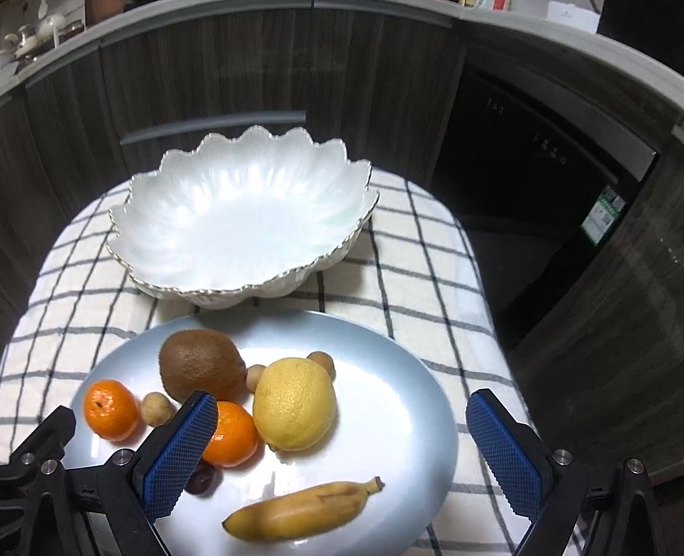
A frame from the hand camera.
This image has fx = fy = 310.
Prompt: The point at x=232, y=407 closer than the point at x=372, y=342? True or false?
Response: true

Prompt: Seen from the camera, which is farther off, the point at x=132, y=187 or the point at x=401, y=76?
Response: The point at x=401, y=76, by depth.

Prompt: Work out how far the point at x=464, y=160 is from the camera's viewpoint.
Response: Approximately 71 centimetres.

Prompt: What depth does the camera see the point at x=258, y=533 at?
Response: I'd estimate 13 centimetres.

